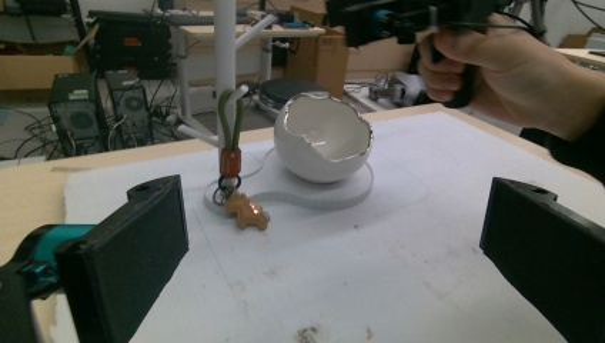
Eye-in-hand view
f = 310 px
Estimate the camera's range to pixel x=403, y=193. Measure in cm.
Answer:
Around 46.2 cm
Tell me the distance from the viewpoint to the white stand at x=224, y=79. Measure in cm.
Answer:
Around 31.2 cm
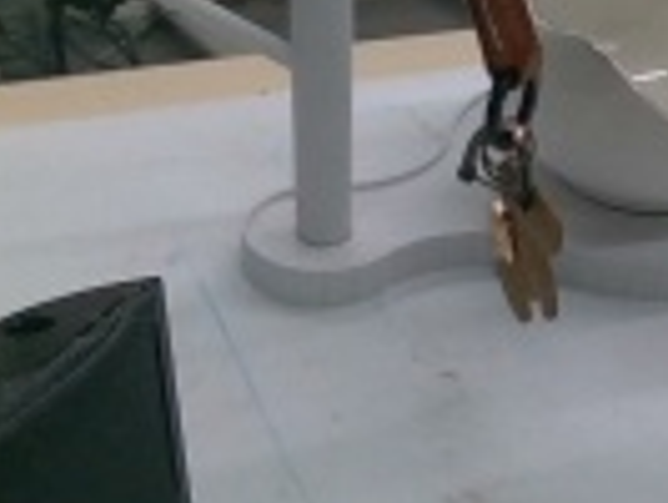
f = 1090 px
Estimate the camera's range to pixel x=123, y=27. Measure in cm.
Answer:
Around 205.9 cm
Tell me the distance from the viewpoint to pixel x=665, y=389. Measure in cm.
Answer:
Around 35.7 cm
